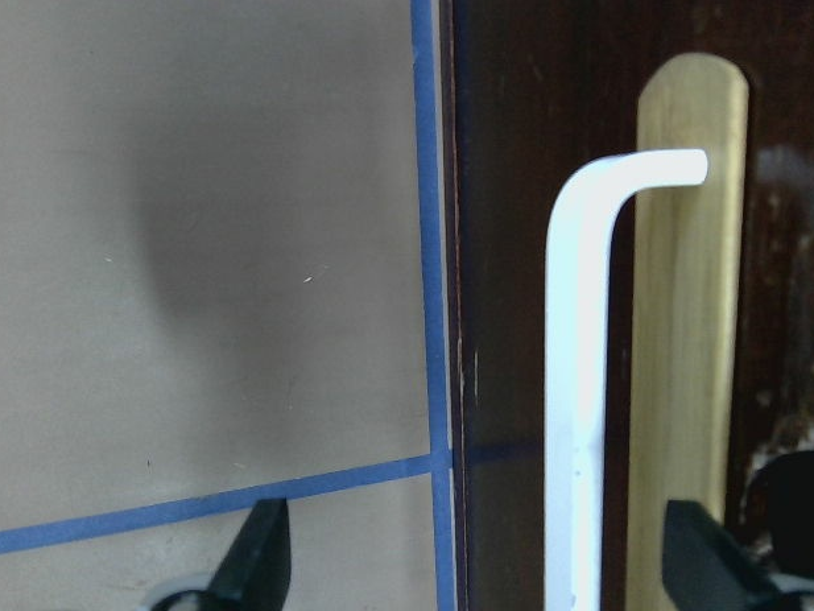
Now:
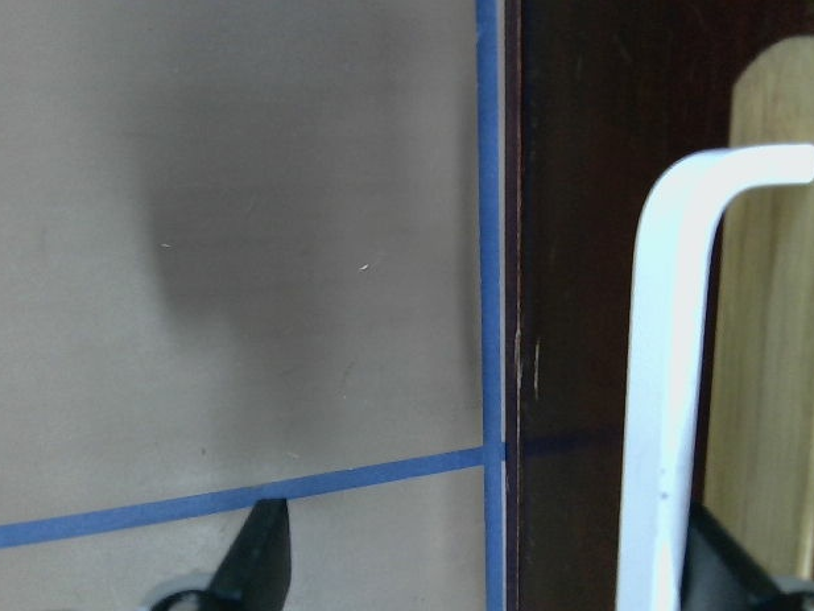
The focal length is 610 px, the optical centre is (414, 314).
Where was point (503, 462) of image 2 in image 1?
[450, 469]
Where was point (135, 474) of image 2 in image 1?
[79, 486]
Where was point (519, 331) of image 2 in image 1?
[460, 340]
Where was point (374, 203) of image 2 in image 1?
[316, 217]
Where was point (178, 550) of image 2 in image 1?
[124, 562]
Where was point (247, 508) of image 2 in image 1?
[193, 519]
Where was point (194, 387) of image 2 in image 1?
[139, 398]
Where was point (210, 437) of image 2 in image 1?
[155, 448]
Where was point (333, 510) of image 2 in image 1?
hidden
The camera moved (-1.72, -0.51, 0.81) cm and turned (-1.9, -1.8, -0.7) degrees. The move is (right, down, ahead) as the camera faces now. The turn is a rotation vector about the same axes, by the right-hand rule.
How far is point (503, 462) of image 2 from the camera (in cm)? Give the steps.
In image 1: (450, 469)
Lens distortion: small
Without the rotation = (450, 469) rotated by (1.9, 1.8, 0.7) degrees = (467, 449)
Disparity in x = 467 − 503 = -36 px
Pixels from centre = 467 − 414 = 53 px
Depth = (focal length × move right − pixels from centre × move ahead) ÷ disparity = (610 × (-1.72) − 53 × 0.81) ÷ (-36) = (-1049.2 − 42.93) ÷ (-36) = -1092.13 ÷ (-36) = 30.3 cm
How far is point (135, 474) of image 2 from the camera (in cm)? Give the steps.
In image 1: (79, 486)
Lens distortion: small
Without the rotation = (79, 486) rotated by (1.9, 1.8, 0.7) degrees = (104, 458)
Disparity in x = 104 − 135 = -31 px
Pixels from centre = 104 − 414 = -310 px
Depth = (focal length × move right − pixels from centre × move ahead) ÷ disparity = (610 × (-1.72) − (-310) × 0.81) ÷ (-31) = (-1049.2 − (-251.1)) ÷ (-31) = -798.1 ÷ (-31) = 25.7 cm
